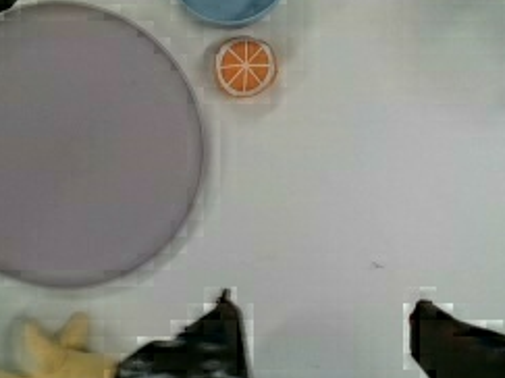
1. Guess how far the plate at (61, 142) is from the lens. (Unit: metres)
about 0.485 metres
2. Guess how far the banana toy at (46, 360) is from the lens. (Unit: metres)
about 0.476 metres
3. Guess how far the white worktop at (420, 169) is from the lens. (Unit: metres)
about 0.504 metres
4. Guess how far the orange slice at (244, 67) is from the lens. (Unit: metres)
about 0.483 metres
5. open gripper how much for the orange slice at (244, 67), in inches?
about 1.8 inches
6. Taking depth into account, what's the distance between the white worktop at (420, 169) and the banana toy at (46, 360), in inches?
about 12.7 inches
